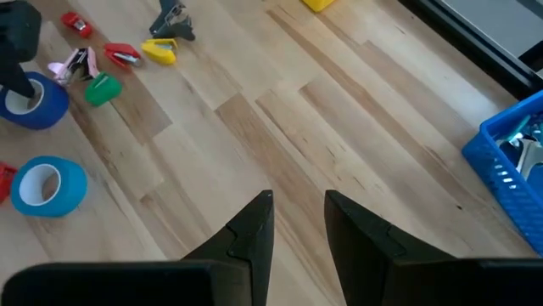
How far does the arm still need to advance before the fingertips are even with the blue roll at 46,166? 16.5 centimetres
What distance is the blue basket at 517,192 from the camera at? 24.5 centimetres
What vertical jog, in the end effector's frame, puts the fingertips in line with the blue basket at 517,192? 6.3 centimetres down
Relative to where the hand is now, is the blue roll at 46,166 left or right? left
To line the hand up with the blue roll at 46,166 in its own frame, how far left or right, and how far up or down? 25.3 centimetres to the left; 5.7 centimetres down
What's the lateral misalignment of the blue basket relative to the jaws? 20.7 centimetres to the right
